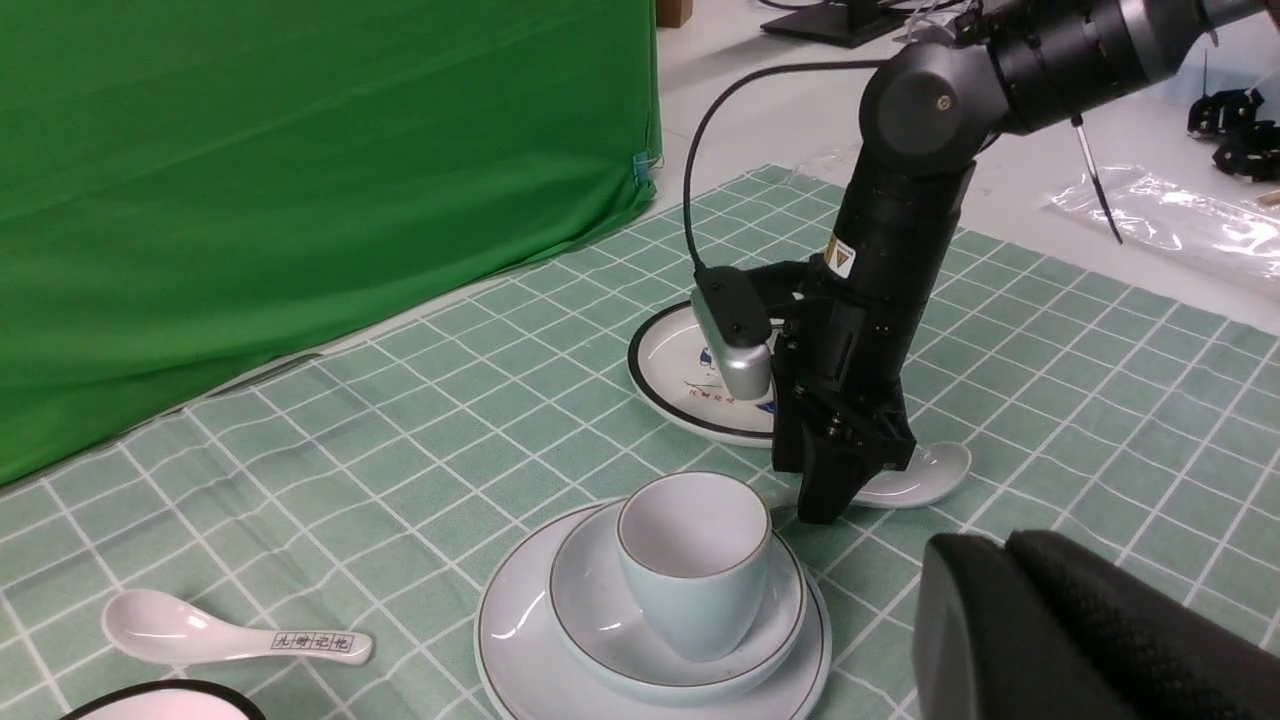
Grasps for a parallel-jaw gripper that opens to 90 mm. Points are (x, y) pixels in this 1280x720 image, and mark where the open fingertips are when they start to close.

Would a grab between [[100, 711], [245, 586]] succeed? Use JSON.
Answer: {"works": true}

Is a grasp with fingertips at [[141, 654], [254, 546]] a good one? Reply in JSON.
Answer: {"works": false, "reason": "finger_hits_object"}

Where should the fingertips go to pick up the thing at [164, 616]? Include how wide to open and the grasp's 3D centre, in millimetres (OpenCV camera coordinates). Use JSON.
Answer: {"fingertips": [[116, 701], [198, 582]], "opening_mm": 77, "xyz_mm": [-248, 137, 467]}

